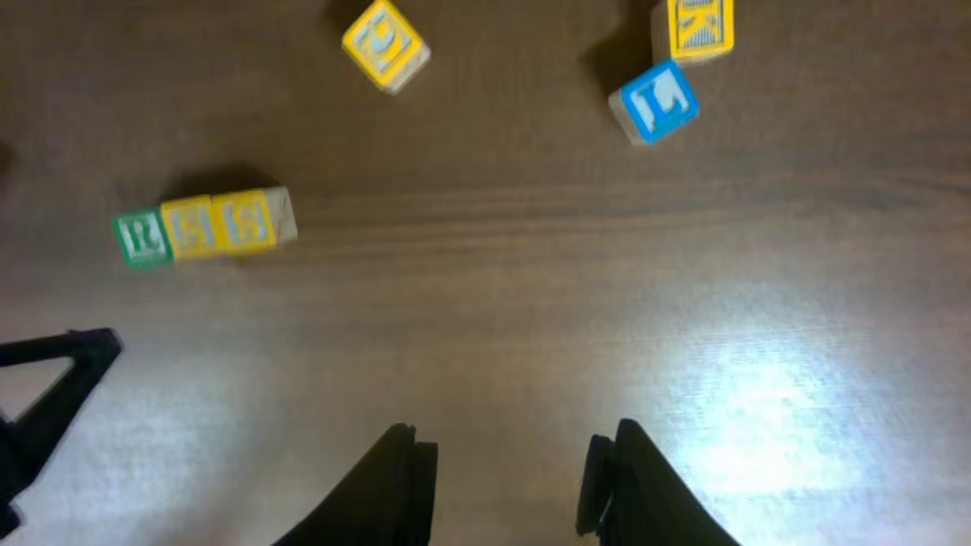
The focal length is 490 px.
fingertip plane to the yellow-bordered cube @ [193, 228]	18.6 cm
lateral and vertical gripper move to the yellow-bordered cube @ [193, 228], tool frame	16.2 cm to the left and 2.1 cm down
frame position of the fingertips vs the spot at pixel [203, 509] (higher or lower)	higher
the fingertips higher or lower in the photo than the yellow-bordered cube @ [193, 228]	lower
